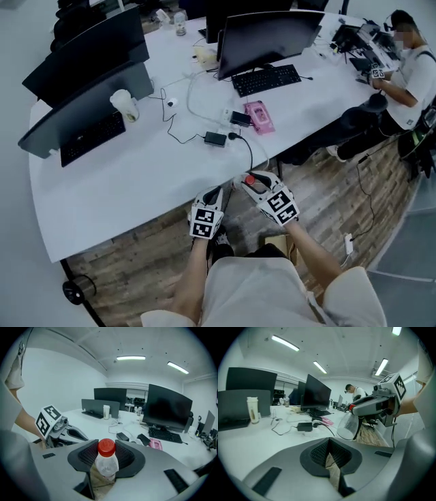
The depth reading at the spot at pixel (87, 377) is 1.8 metres.
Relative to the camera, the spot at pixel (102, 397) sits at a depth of 0.9 metres.
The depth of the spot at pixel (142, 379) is 2.3 metres.
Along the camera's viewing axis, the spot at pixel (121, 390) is 0.7 metres out.
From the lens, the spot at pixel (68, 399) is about 1.4 metres away.
